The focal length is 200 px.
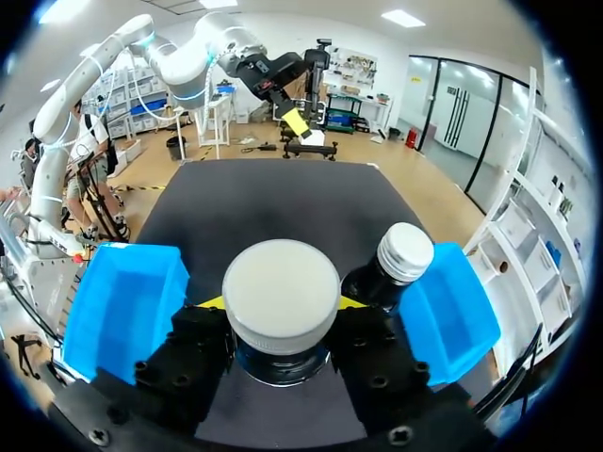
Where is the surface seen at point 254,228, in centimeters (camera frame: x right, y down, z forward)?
(-7.0, 1.6, 38.8)

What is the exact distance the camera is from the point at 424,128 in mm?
3141

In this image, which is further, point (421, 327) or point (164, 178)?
point (164, 178)

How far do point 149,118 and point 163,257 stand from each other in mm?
4512

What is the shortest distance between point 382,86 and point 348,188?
180.13 inches

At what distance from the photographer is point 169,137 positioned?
2.807m

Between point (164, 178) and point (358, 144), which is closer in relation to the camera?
point (164, 178)

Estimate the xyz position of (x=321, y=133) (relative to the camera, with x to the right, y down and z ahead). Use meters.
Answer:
(0.391, -1.094, 2.321)

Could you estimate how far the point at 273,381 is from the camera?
8.8 cm

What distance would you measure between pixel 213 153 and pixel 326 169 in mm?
2257

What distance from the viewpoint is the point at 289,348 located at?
0.209 ft

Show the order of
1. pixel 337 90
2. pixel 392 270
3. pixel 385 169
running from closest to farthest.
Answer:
1. pixel 392 270
2. pixel 385 169
3. pixel 337 90

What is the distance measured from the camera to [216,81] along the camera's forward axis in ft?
10.130

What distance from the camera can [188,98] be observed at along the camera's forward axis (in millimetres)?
344

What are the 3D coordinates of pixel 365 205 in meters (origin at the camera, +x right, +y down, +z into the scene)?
(0.189, -0.037, 0.481)

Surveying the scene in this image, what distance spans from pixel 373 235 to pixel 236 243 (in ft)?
0.920

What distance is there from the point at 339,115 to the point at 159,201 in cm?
387.5

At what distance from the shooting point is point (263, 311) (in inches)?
2.46

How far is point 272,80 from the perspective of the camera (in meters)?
0.279

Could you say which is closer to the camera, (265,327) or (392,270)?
(265,327)

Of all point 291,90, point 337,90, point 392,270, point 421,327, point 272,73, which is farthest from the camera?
point 337,90

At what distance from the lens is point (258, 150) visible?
2.520m

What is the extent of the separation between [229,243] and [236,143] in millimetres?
2672
